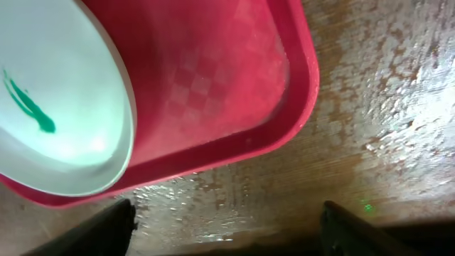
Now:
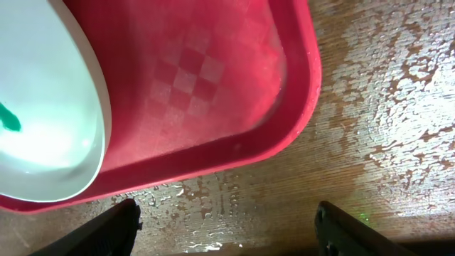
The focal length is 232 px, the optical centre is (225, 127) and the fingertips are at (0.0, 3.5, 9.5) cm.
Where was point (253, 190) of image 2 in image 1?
[262, 181]
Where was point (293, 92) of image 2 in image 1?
[296, 91]
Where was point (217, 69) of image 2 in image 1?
[229, 73]
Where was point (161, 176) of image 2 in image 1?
[180, 169]
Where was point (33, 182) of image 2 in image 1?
[64, 178]
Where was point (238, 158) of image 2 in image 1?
[248, 150]
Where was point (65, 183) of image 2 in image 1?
[91, 179]
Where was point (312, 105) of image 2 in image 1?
[312, 102]
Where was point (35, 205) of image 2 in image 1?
[66, 200]
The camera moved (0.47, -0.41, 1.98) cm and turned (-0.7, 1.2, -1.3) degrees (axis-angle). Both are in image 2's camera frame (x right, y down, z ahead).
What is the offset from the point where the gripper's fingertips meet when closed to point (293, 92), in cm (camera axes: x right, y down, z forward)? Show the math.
In image 1: (296, 91)
Lens distortion: small
Corrected for the turn = (296, 91) rotated by (0.7, -1.2, 1.3) degrees = (292, 90)
Shift in y = 90 - 92 = -2 px, too small to triangulate
Estimated depth: about 12.0 cm
Right of the camera = (x - centre x) * depth / focal length = (293 - 225) * 12.0 / 232 = 3.5 cm
Down from the camera = (y - centre y) * depth / focal length = (92 - 127) * 12.0 / 232 = -1.8 cm
Offset = (right, down, depth) - fingertips = (3.5, -1.8, 12.0) - (0.0, 3.5, 9.5) = (3.5, -5.3, 2.5) cm
Between the fingers? no
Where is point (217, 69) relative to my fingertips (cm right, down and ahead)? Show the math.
In image 1: (229, 73)
Lens distortion: small
Corrected for the turn = (229, 73) rotated by (0.7, -1.2, 1.3) degrees = (225, 70)
Shift in x = 225 - 217 = 8 px, too small to triangulate
Estimated depth: about 12.7 cm
Right of the camera = (x - centre x) * depth / focal length = (217 - 225) * 12.7 / 232 = -0.4 cm
Down from the camera = (y - centre y) * depth / focal length = (69 - 127) * 12.7 / 232 = -3.2 cm
Offset = (right, down, depth) - fingertips = (-0.4, -3.2, 12.7) - (0.0, 3.5, 9.5) = (-0.4, -6.7, 3.2) cm
Between the fingers? no
